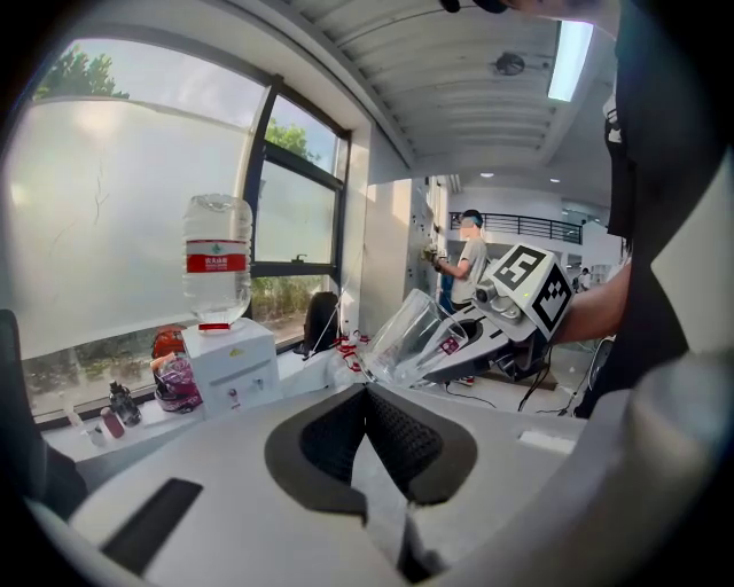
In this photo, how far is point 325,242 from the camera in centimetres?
162.7

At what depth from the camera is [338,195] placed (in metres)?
1.616

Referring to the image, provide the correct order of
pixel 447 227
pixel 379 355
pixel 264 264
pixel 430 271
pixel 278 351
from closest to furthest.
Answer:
1. pixel 379 355
2. pixel 264 264
3. pixel 278 351
4. pixel 430 271
5. pixel 447 227

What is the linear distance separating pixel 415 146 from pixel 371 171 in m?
1.395

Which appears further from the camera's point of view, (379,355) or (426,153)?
(426,153)

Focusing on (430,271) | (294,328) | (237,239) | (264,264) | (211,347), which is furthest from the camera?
(430,271)

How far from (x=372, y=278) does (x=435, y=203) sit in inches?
224.51

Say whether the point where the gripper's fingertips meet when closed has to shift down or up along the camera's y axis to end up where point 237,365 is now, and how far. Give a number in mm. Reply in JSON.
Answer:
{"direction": "down", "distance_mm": 191}

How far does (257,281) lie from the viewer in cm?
119.8

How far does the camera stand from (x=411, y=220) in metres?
1.361

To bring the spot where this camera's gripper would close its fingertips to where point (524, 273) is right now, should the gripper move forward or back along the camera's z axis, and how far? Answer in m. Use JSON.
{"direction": "forward", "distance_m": 0.031}

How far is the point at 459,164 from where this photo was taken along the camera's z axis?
6.808ft

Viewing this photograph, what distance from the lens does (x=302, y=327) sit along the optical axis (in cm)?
167.5

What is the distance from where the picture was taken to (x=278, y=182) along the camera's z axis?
1.092m

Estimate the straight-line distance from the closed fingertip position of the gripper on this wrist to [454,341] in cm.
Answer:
10.4

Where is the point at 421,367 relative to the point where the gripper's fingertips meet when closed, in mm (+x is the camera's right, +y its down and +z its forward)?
(56, 29, 70)

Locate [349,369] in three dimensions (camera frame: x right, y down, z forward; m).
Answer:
(-0.095, 0.481, 1.041)

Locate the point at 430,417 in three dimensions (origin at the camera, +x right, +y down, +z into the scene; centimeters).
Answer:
(2.8, 5.2, 6.1)

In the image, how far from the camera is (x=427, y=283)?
2056 mm

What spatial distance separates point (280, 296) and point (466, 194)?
7.463 meters

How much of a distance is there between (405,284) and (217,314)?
1.281 meters

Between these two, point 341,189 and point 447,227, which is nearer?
point 341,189

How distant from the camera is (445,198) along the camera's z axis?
5886 mm

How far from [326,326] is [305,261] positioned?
591 mm

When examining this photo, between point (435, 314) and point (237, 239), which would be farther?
point (237, 239)

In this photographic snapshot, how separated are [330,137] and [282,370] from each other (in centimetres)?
234.8

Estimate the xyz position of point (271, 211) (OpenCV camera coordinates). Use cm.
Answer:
(-67.9, -60.6, 110.7)
